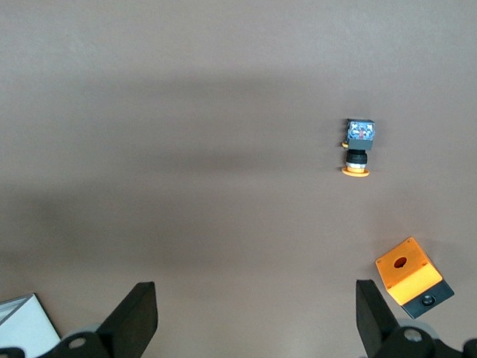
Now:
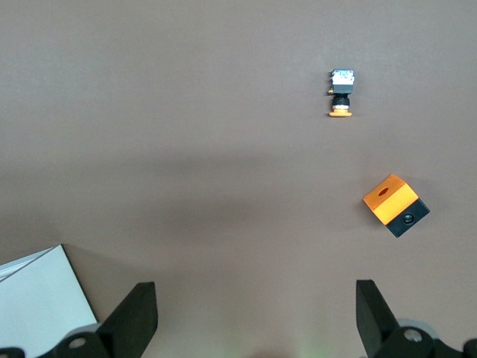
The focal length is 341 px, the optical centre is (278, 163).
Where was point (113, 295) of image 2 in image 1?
hidden
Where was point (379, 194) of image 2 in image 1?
[396, 265]
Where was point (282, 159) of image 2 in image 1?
[284, 216]
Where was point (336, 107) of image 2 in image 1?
[350, 166]
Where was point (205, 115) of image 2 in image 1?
[193, 163]
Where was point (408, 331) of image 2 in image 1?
on the gripper
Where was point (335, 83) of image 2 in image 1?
[351, 137]
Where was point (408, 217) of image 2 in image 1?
[427, 298]
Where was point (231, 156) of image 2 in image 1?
[224, 209]
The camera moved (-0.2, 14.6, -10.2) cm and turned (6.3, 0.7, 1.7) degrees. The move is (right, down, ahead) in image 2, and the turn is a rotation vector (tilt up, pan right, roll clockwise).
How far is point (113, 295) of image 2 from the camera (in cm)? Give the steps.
Match in image 1: hidden, so can't triangulate
Depth by eye ≈ 67.9 cm
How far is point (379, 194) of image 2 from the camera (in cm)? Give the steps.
Match in image 1: (396, 265)
Lens distortion: small
With the camera's turn undone = (396, 265) rotated by (-6.3, -0.7, -1.7) degrees = (400, 303)
Shift in y = 303 - 194 = 109 px
Pixels from centre = 303 - 163 = 140 px
Depth = (focal length * move down - pixels from centre * move ahead) / shift = (341 * 14.6 - 140 * (-10.2)) / 109 = (4978.6 - (-1428)) / 109 = 6406.6 / 109 = 58.8 cm
